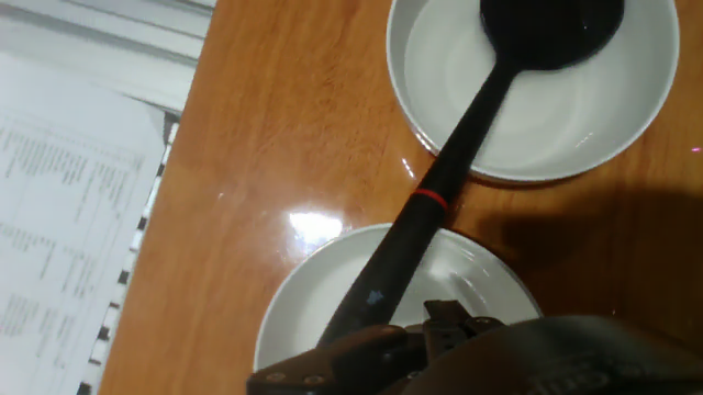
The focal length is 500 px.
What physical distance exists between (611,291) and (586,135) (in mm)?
120

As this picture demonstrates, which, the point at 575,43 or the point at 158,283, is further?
the point at 158,283

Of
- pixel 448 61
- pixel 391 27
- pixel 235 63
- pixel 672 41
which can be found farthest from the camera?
pixel 235 63

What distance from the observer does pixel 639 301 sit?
36.8cm

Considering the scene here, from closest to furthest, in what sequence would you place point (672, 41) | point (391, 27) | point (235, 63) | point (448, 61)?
point (672, 41)
point (391, 27)
point (448, 61)
point (235, 63)

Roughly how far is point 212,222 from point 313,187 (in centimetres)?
8.6

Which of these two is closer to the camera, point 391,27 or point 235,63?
point 391,27

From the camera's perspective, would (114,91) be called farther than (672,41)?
Yes

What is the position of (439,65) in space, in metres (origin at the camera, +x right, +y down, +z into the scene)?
(0.062, -0.103, 0.381)

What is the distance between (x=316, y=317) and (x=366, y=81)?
0.620 feet

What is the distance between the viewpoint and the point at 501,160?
360mm

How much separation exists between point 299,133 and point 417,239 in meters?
0.178

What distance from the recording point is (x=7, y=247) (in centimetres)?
41.0

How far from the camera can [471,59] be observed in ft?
1.246

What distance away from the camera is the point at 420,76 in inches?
14.93

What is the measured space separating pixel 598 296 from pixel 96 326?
38.8 cm

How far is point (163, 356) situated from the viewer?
389 mm

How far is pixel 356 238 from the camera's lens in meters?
0.347

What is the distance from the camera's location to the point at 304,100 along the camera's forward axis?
15.82 inches

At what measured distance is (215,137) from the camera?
1.325ft

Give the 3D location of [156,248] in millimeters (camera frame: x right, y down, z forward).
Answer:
(-161, 39, 398)

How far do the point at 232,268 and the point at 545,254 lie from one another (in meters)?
0.241

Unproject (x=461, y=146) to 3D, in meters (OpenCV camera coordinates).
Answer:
(0.063, -0.032, 0.301)
